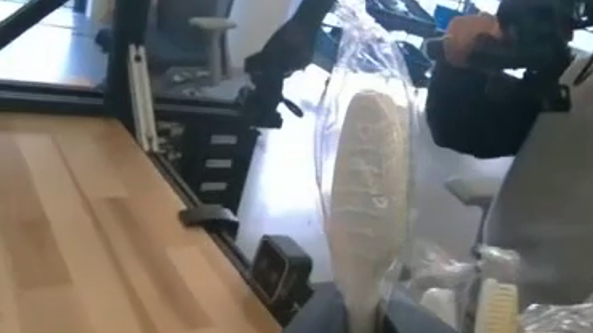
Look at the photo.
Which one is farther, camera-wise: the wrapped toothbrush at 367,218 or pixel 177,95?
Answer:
pixel 177,95
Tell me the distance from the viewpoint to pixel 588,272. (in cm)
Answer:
77.7
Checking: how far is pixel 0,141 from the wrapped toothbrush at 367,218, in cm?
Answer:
61.3
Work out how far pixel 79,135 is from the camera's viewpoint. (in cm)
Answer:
66.9
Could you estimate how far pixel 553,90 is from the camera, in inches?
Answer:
26.2
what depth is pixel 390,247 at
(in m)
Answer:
0.091
